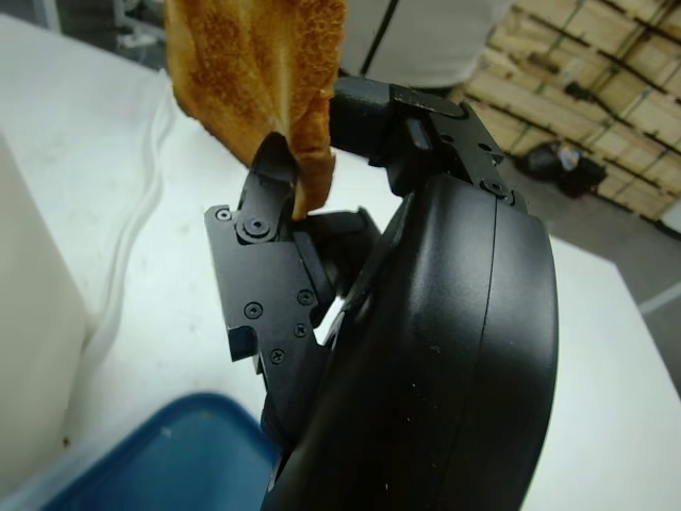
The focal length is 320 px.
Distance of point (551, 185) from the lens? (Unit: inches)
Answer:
120.6 in
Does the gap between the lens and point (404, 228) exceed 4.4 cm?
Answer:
yes
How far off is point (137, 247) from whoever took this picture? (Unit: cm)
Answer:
26.3 cm
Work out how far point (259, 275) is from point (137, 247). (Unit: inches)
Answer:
9.2 in
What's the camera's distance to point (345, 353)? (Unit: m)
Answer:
0.063 m
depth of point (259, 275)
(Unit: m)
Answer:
0.077 m
